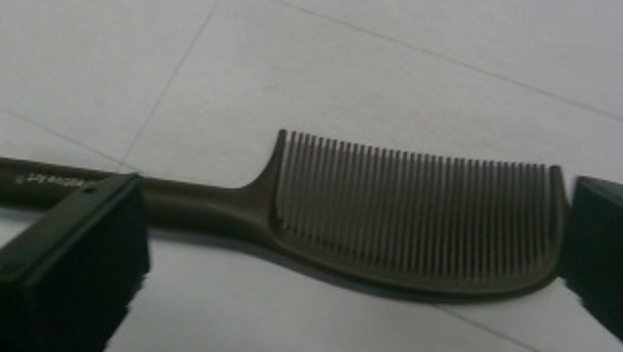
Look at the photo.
**Question:** Point (565, 55) vs point (344, 270): is the first one farther from the camera?
**Answer:** Yes.

**Question:** Point (263, 122) to point (450, 221), how far, in metres?
**Answer:** 0.081 meters.

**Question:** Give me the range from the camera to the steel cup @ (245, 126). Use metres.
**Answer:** I can't spot any steel cup.

**Question:** Point to the dark brown plastic comb.
**Answer:** (409, 221)

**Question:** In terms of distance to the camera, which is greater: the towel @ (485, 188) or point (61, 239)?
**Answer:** I can't find the towel in this picture.

